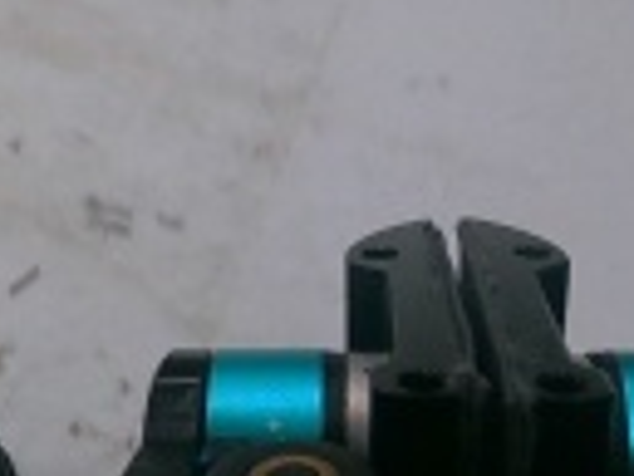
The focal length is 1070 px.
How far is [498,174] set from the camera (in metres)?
0.171

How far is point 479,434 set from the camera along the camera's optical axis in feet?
0.277

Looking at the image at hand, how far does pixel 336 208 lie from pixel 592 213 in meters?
0.040

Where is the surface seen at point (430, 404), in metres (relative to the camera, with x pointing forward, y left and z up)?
(0.082, -0.009, -0.013)

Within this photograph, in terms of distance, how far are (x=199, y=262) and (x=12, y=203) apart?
0.030 metres

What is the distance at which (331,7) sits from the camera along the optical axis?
19.3 centimetres

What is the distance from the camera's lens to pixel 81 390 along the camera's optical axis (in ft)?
0.477

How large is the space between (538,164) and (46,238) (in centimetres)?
7.8

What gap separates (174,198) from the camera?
0.543ft

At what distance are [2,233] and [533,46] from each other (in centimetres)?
9.6

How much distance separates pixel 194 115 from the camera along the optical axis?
0.176m

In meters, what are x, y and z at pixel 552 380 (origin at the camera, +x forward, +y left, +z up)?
(0.082, -0.019, -0.011)

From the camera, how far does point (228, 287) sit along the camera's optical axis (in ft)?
0.512

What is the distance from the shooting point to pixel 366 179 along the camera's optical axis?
0.169 metres

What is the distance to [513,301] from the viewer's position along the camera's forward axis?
95mm

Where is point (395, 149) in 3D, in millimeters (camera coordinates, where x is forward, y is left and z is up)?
(173, -13, 14)

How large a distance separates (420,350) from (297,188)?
8.2cm

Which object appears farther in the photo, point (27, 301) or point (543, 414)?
point (27, 301)

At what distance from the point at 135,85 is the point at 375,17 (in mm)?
45
